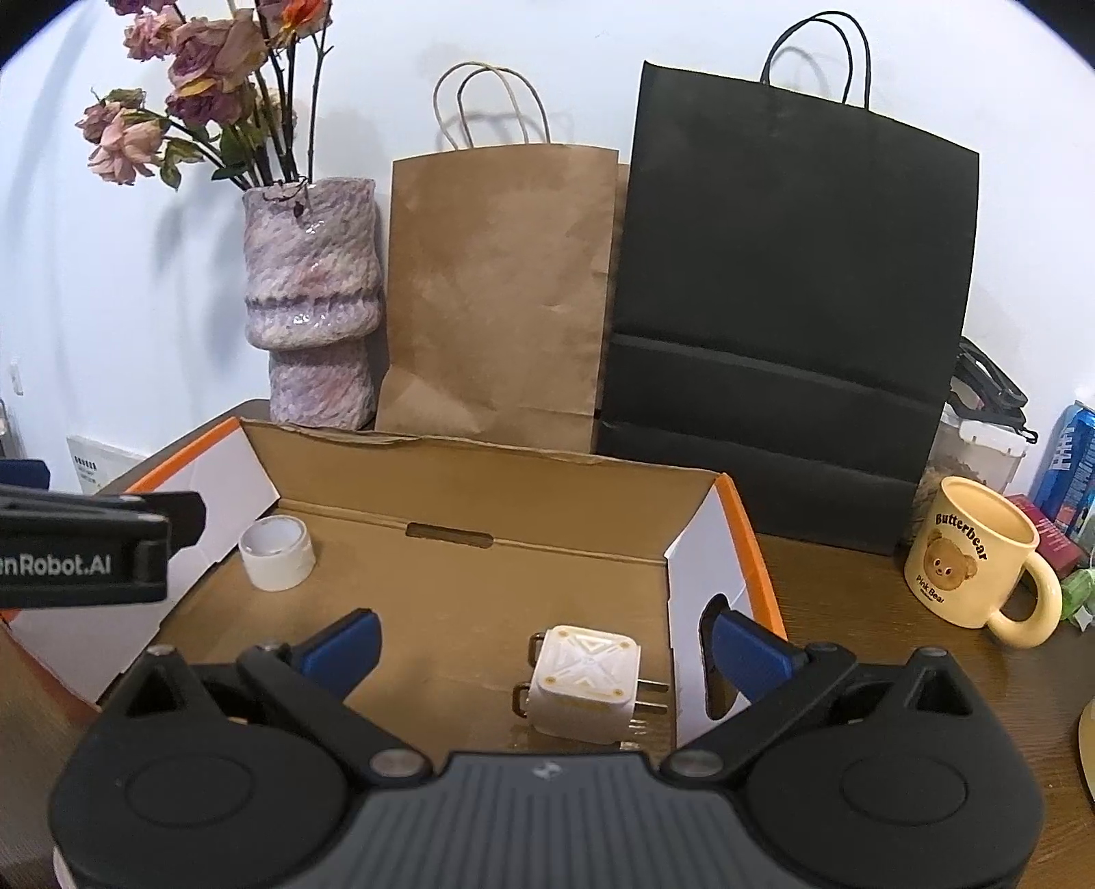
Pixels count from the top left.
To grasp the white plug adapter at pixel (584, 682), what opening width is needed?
approximately 4.2 cm

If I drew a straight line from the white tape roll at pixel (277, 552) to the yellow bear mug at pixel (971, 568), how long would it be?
approximately 43.0 cm

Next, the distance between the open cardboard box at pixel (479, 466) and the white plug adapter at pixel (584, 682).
approximately 15.0 cm

